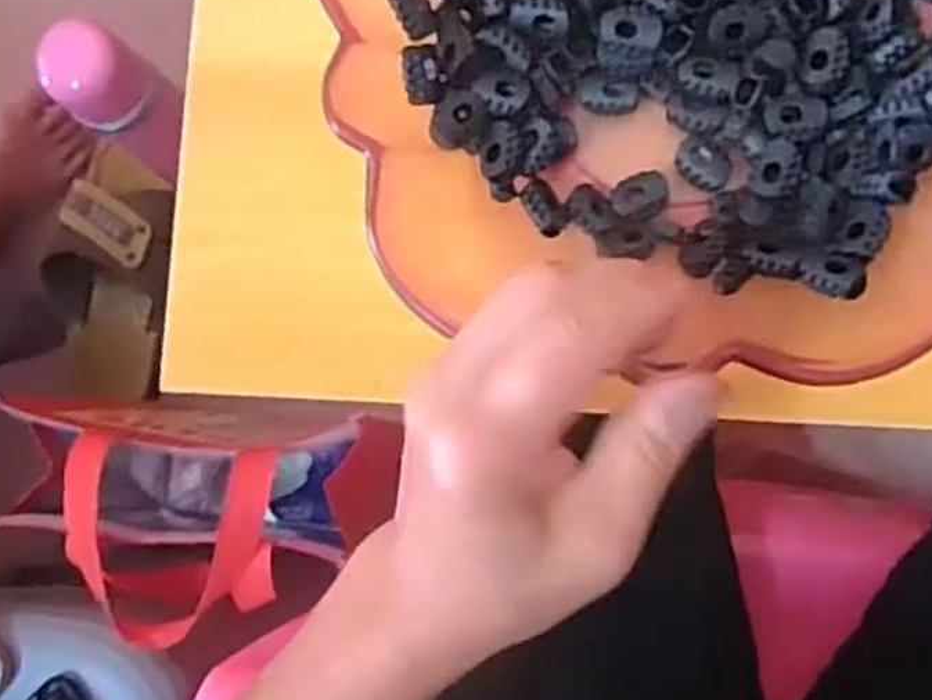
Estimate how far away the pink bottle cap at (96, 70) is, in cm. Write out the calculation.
Endpoints: (43, 33), (143, 118)
True span ≈ 9.0 cm
Span in the image = √((143 - 43)² + (118 - 33)²) = 131 px
Focal length ≈ 1010 px
Distance from the camera = focal length × true span / span in the image = 1010 × 9.0 / 131 = 69.4 cm
